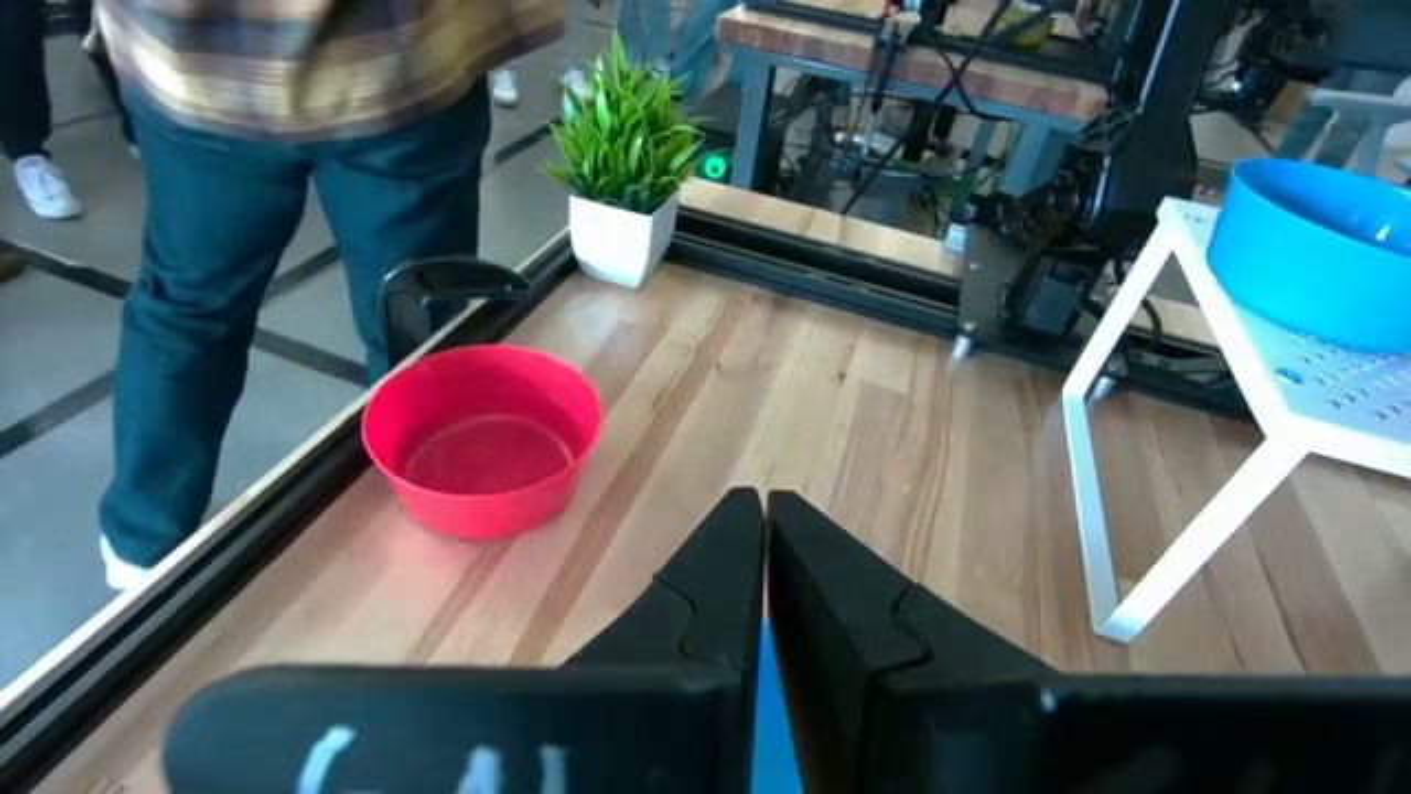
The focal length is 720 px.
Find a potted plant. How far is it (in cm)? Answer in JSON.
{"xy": [629, 142], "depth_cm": 50.4}
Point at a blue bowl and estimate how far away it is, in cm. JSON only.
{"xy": [1310, 245], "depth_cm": 29.6}
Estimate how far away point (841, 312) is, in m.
0.597
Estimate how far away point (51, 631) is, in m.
1.124
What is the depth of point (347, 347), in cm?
178.7
